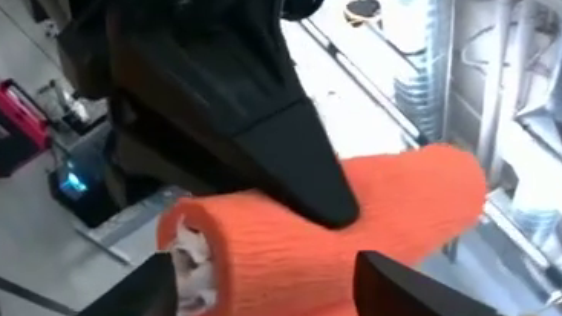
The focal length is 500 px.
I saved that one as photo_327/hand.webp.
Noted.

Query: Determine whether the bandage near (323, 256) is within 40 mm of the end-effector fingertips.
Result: yes
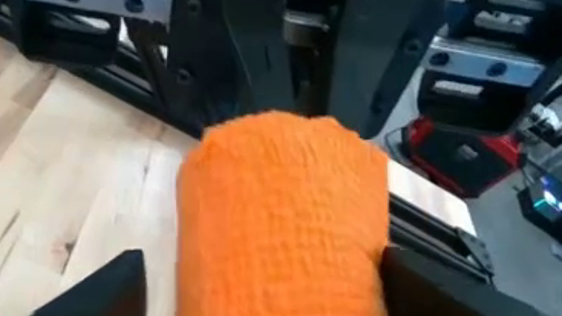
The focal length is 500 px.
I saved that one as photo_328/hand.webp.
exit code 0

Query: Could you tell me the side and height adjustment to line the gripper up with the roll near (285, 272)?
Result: Approximately 3 mm right and 10 mm up.
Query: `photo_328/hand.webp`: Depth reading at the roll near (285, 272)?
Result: Close to 91 mm.
